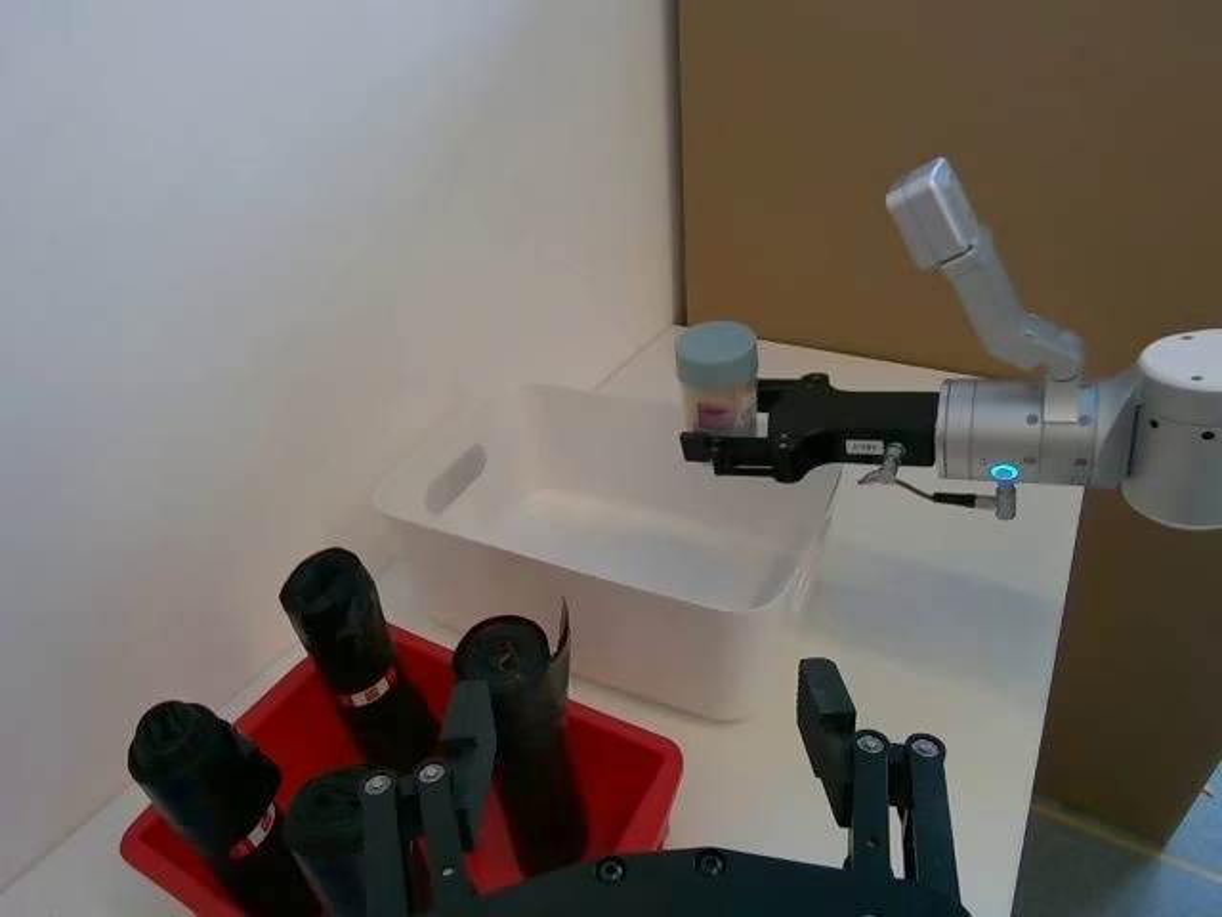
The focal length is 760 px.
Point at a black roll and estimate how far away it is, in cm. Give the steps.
Pixel: (329, 597)
Opposite edges: (325, 681), (391, 648)
Apparent size = √((391 - 325)² + (681 - 648)²) = 74 px
True size ≈ 3.7 cm
Depth = focal length · true size / apparent size = 760 · 3.7 / 74 = 38.0 cm
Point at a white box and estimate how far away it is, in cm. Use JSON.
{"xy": [548, 495], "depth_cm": 68.9}
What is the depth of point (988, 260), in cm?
35.8
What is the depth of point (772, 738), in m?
0.468
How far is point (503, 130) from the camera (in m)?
0.645
